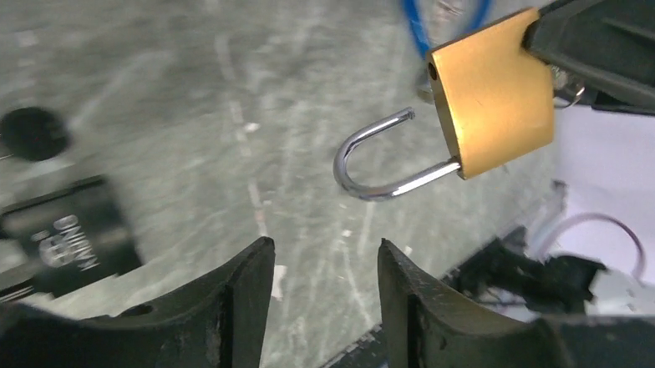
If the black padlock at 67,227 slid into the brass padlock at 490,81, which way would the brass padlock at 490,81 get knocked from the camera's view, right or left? right
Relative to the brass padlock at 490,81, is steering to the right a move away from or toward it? toward
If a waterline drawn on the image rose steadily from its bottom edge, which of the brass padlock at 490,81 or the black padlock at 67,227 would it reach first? the black padlock
